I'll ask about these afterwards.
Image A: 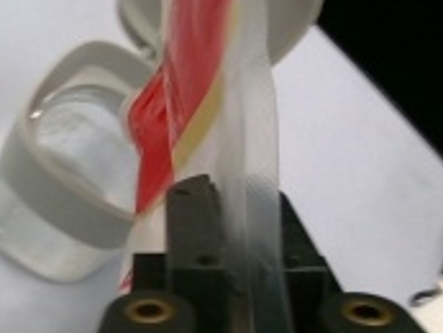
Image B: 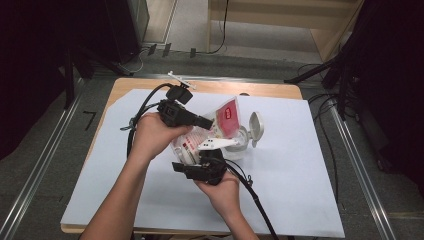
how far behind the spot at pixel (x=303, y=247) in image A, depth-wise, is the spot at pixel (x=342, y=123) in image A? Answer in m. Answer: 0.384m.
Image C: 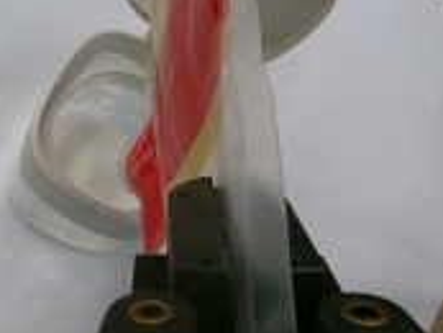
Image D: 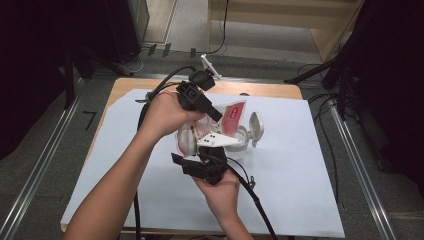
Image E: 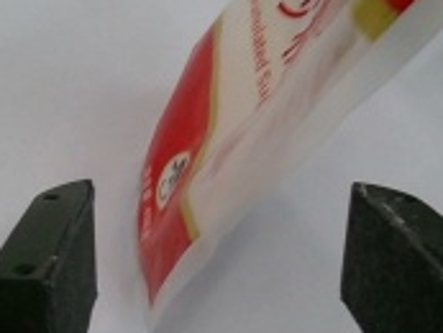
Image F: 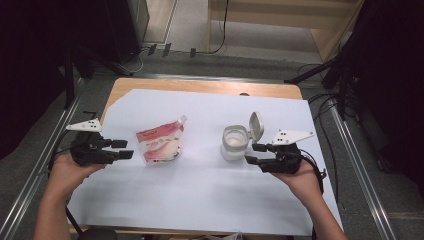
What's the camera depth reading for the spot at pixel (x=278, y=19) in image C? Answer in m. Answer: The spot at pixel (x=278, y=19) in image C sits about 0.211m away.
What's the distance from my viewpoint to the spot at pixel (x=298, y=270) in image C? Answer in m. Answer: 0.083m or so.
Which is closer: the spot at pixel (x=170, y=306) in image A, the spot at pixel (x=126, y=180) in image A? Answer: Going with the spot at pixel (x=170, y=306) in image A.
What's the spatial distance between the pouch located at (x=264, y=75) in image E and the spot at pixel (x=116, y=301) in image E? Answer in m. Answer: That's roughly 0.098m.
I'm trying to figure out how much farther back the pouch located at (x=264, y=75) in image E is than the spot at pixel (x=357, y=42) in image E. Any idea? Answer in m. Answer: The pouch located at (x=264, y=75) in image E is 0.049m farther back.
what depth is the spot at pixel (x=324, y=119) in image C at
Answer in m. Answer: About 0.395m.
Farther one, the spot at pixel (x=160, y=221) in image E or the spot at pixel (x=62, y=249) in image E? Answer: The more distant is the spot at pixel (x=160, y=221) in image E.
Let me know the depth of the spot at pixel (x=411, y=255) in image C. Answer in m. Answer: About 0.400m.
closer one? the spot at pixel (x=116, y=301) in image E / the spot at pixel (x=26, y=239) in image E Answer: The spot at pixel (x=26, y=239) in image E, I think.
